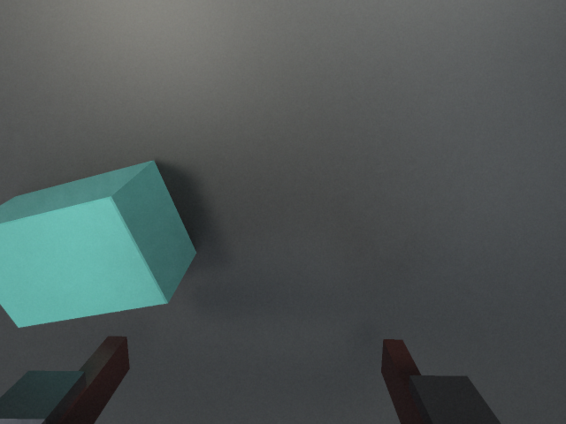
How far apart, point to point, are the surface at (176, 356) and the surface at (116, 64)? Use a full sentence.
The distance of the surface at (176, 356) from the surface at (116, 64) is about 144 millimetres.
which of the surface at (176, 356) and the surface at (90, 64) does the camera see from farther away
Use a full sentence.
In this photo, of the surface at (176, 356) and the surface at (90, 64), the more distant one is the surface at (176, 356).
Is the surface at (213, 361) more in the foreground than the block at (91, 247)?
no
